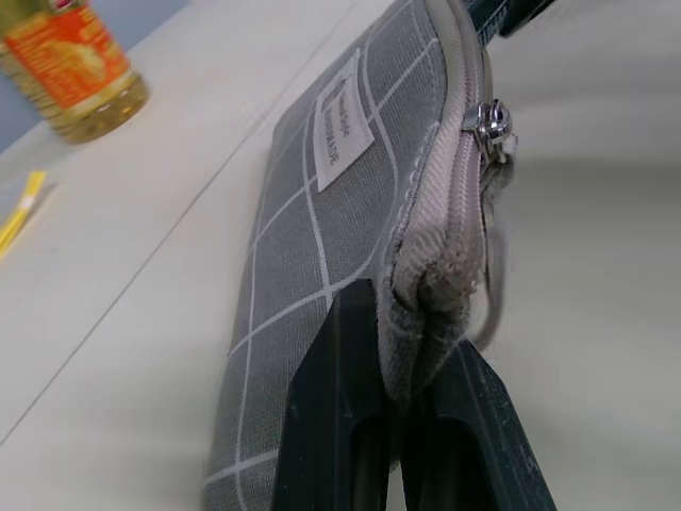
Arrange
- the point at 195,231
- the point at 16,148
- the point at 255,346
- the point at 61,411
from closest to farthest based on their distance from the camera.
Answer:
the point at 255,346
the point at 61,411
the point at 195,231
the point at 16,148

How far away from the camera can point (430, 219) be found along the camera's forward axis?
65 mm

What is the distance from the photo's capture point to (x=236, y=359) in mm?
147

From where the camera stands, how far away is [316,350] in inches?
2.67

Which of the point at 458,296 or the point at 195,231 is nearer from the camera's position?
the point at 458,296

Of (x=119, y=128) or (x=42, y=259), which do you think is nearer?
(x=42, y=259)

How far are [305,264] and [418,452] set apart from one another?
7.3 centimetres

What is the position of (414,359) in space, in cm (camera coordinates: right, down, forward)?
(1.1, 1.5, 6.3)

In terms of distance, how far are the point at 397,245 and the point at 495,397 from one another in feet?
0.090

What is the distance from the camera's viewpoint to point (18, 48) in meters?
0.331

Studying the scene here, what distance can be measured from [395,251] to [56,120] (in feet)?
1.406

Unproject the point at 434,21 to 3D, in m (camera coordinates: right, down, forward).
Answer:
(0.026, -0.064, 0.113)

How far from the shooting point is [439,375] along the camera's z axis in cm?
6.4

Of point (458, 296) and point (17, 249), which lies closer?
point (458, 296)

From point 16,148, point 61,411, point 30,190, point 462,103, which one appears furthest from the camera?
point 16,148

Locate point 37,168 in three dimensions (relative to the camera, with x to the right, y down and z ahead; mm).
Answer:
(-289, -85, 396)

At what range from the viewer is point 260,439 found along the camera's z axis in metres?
0.110

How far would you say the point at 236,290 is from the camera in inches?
7.87

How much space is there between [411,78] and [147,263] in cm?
18.6

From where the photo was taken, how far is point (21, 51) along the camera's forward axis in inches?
13.08

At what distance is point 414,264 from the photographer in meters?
0.061

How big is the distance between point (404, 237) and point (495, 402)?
0.093 ft
